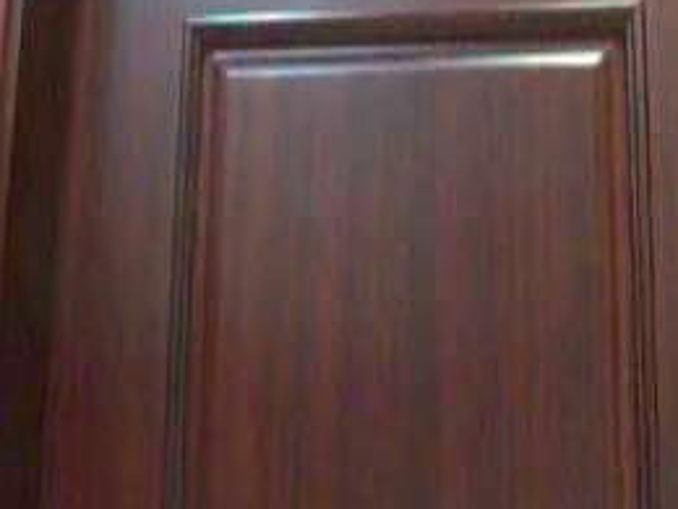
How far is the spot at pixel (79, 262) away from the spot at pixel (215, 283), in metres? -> 0.133 m
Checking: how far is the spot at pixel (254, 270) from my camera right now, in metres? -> 0.786 m
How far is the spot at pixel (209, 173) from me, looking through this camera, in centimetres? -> 81.4 cm
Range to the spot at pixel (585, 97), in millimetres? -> 762 mm
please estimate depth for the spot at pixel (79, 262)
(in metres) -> 0.816 m
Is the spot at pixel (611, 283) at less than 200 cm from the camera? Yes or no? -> Yes
